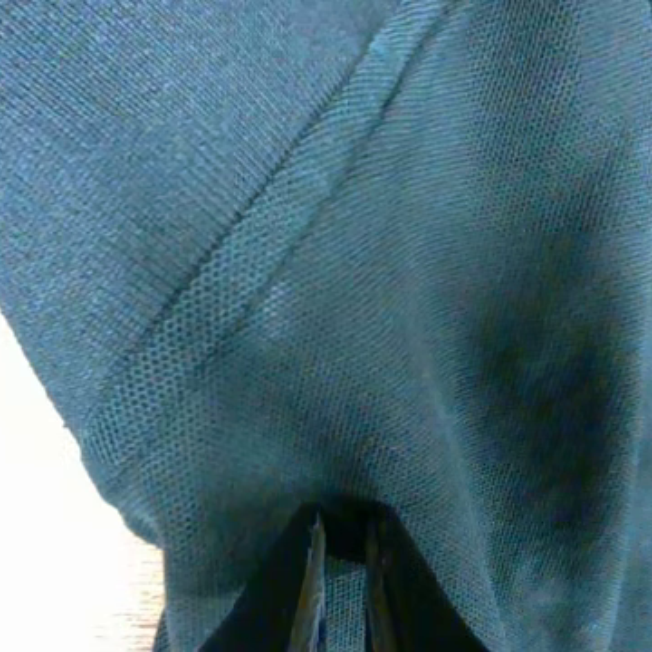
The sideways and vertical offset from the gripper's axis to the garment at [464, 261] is 2.3 centimeters right and 3.3 centimeters up.
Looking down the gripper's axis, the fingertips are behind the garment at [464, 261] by 3.8 centimeters.
